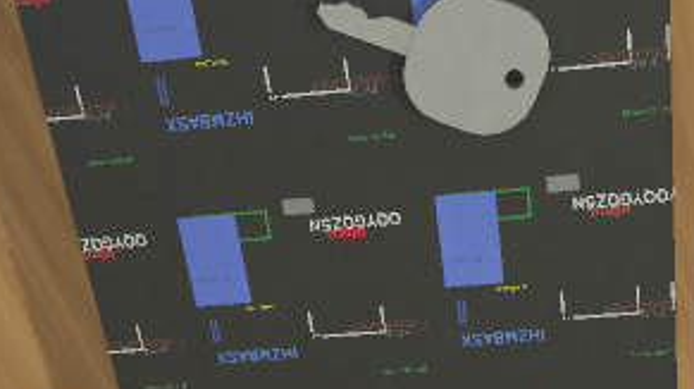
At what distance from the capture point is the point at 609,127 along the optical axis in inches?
8.97

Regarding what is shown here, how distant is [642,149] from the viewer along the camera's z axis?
0.751 ft

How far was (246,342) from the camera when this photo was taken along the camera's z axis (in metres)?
0.257

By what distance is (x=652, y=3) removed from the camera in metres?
0.218

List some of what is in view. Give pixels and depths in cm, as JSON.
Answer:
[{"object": "book", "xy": [313, 146], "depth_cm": 23.7}]

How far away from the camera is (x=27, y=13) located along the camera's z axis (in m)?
0.233

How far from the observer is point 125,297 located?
0.839 feet
